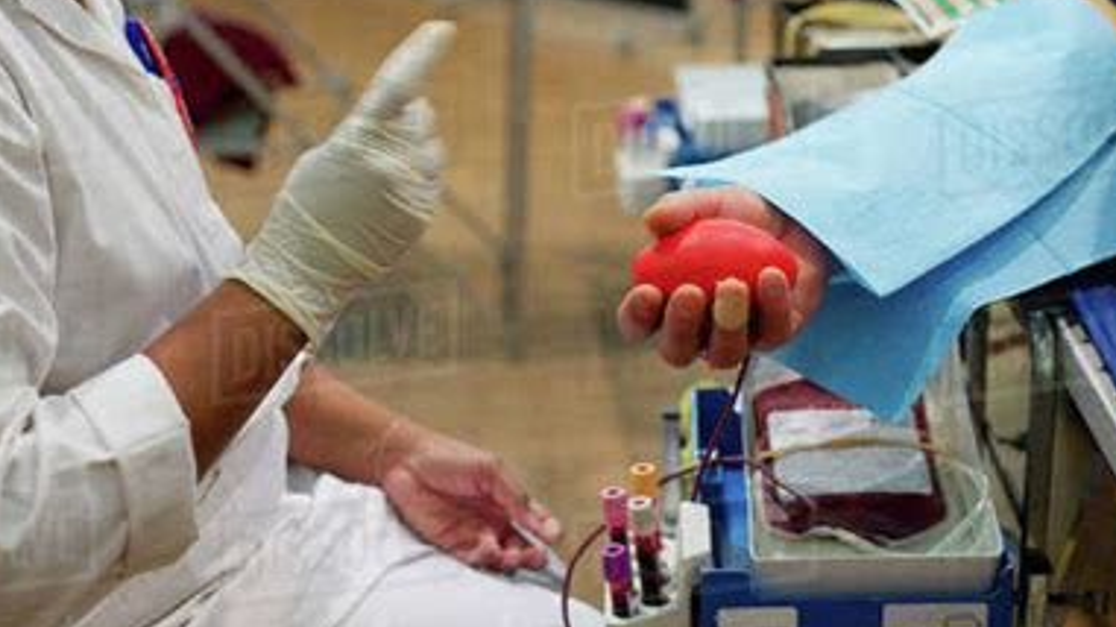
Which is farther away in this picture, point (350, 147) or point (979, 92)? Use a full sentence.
From the camera's viewpoint, the farther of point (350, 147) and point (979, 92) is point (979, 92).
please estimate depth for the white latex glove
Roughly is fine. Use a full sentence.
Seen from the camera, the white latex glove lies at a depth of 1.2 metres.
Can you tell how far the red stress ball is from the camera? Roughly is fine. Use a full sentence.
The distance between the lens and the red stress ball is 1.2 metres.
